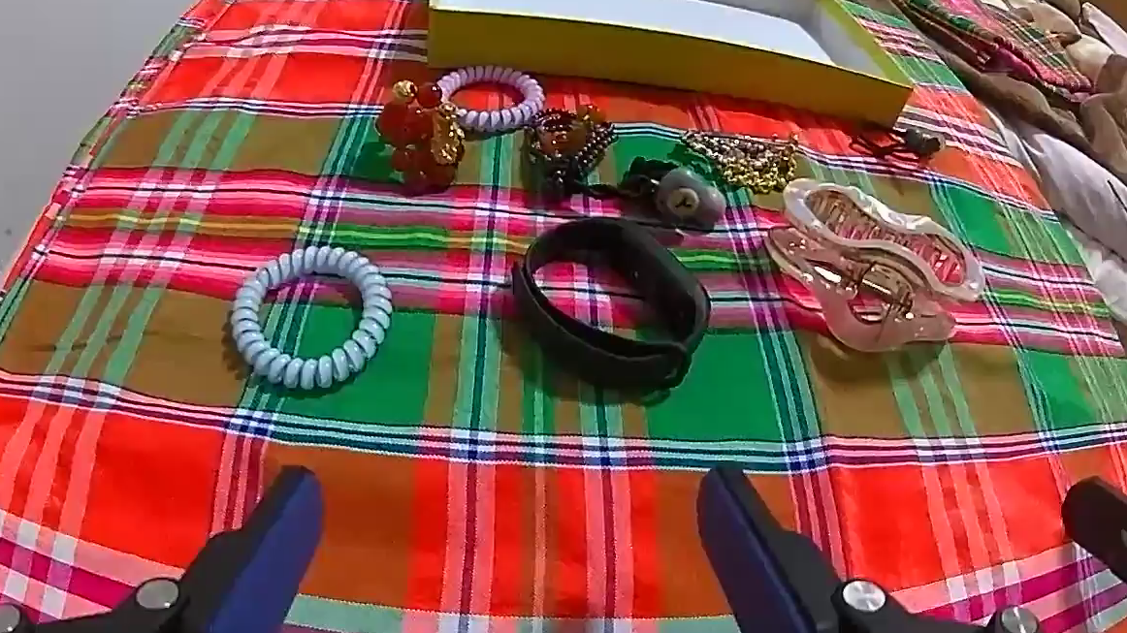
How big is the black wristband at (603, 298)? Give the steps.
Physical span ≈ 6.7 cm
Edges: (540, 235), (682, 377)
Span in the image = √((682 - 540)² + (377 - 235)²) = 201 px
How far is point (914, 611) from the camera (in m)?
0.131
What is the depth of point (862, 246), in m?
0.178
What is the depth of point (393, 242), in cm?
21.0
